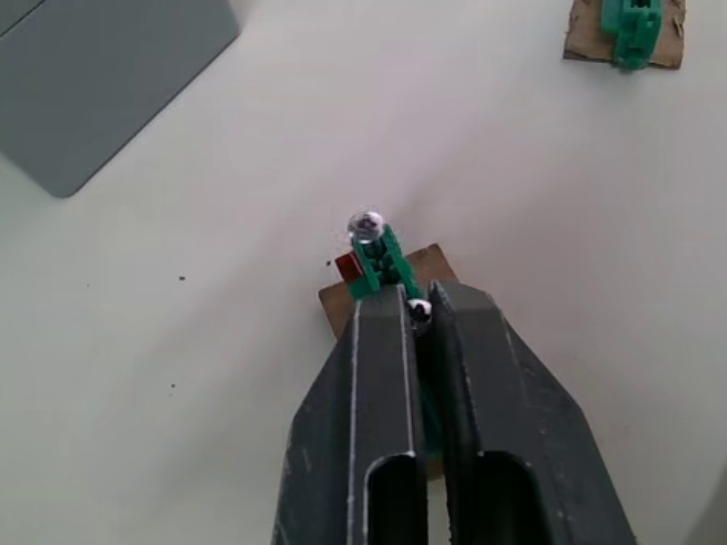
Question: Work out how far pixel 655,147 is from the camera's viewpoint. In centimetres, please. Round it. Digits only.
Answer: 13

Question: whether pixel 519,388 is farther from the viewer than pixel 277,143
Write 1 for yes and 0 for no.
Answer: 0

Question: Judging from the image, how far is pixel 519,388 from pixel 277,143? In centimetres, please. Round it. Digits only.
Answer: 10

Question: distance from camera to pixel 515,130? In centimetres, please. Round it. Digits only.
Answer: 14

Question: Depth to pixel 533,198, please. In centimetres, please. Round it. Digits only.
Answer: 13

